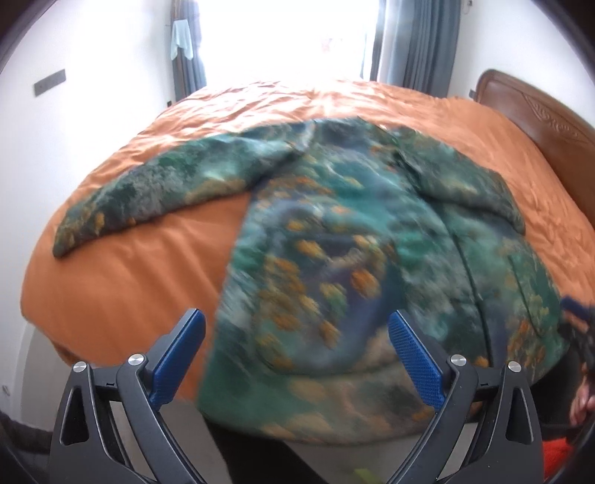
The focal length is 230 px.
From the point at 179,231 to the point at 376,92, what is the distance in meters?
1.089

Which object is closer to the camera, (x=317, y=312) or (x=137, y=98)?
(x=317, y=312)

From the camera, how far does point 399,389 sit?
0.473 ft

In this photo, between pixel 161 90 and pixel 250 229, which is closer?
pixel 250 229

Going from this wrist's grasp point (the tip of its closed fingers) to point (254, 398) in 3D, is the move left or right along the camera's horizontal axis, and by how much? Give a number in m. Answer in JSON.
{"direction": "left", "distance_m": 0.030}

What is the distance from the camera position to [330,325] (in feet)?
0.582

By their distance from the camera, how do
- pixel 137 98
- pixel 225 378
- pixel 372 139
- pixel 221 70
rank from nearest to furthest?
1. pixel 225 378
2. pixel 372 139
3. pixel 137 98
4. pixel 221 70

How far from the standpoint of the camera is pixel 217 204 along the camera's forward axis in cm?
27.8

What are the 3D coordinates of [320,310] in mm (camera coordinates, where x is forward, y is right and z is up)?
(185, 21, -53)

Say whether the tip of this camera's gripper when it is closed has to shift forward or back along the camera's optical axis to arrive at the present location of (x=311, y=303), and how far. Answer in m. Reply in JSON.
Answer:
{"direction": "forward", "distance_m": 0.059}

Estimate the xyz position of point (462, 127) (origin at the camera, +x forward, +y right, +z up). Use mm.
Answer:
(730, 753, 539)

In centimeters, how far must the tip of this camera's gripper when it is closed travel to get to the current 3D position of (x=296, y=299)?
6.1

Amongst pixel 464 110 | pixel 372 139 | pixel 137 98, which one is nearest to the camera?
pixel 372 139

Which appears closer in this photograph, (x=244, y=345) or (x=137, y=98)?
(x=244, y=345)

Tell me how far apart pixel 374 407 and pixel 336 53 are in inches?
119.28

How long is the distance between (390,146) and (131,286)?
492 mm

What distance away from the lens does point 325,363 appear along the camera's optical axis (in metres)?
0.160

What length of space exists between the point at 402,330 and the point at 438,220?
22.9 cm

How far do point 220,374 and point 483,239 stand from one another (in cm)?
33.7

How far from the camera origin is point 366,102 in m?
0.698

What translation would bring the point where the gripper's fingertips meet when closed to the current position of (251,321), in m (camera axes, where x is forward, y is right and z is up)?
(0.047, -0.036, -0.026)

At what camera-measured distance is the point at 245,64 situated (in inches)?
78.28

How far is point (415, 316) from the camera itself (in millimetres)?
179

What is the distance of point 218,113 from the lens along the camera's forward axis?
55.8 centimetres

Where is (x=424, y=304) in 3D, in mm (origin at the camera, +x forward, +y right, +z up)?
(183, 119, -53)

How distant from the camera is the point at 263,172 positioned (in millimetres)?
309

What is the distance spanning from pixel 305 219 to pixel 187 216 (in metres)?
0.146
